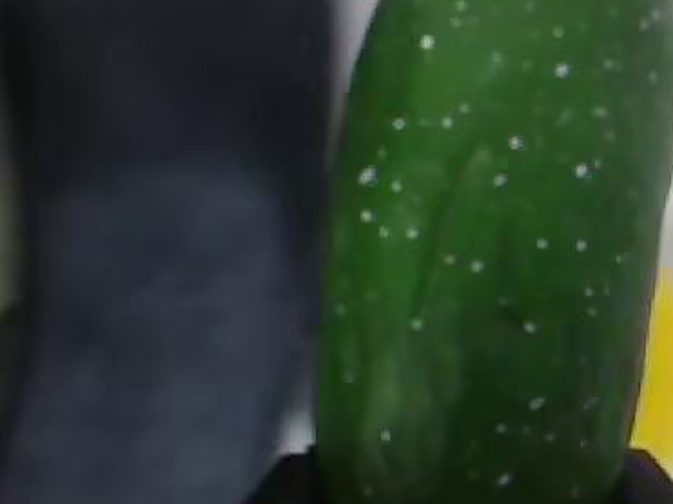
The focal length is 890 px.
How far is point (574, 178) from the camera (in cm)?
9.6
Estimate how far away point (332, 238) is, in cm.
10.5
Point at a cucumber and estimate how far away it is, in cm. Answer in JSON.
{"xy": [501, 334], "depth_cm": 9.6}
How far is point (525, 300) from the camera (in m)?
0.10
